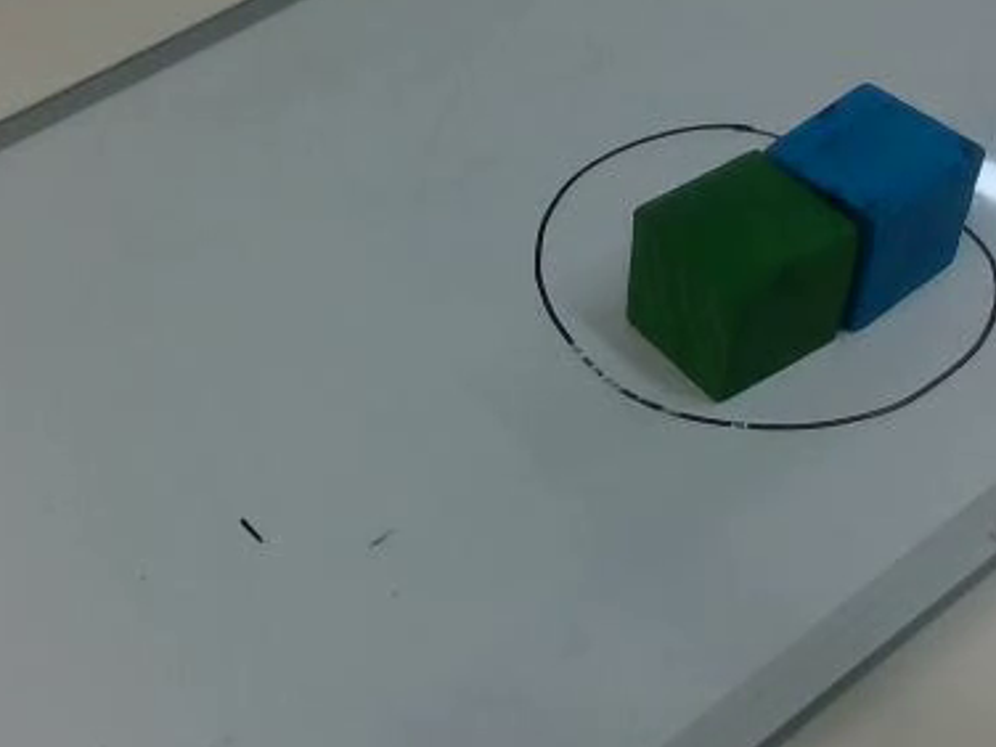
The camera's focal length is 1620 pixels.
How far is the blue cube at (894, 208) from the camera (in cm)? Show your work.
Real size ≈ 6.5 cm
Opposite edges: (829, 110), (936, 271)
Size in the image = √((936 - 829)² + (271 - 110)²) = 193 px
Distance = focal length · real size / size in the image = 1620 · 6.5 / 193 = 54.6 cm
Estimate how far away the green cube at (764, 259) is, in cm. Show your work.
Real size ≈ 7.3 cm
Opposite edges: (639, 327), (847, 215)
Size in the image = √((847 - 639)² + (327 - 215)²) = 236 px
Distance = focal length · real size / size in the image = 1620 · 7.3 / 236 = 50.1 cm
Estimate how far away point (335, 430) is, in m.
0.529
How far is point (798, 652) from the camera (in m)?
0.461
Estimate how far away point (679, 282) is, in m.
0.504
